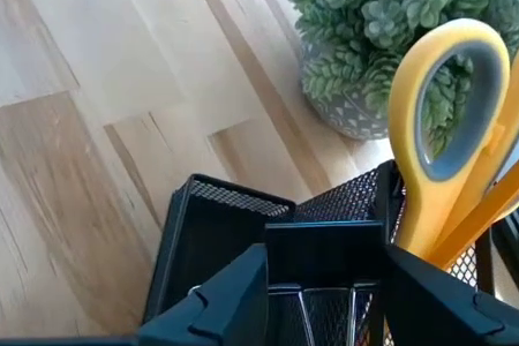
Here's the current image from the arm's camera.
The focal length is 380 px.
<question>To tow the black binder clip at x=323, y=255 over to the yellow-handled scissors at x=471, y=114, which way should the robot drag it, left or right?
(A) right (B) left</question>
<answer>A</answer>
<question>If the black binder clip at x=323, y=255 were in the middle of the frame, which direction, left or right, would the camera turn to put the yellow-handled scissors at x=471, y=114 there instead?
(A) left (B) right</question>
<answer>B</answer>
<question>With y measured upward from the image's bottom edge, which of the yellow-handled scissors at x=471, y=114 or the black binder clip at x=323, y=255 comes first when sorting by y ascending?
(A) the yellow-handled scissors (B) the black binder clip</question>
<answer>B</answer>
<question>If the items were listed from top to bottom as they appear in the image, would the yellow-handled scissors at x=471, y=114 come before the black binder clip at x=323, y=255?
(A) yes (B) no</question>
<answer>A</answer>
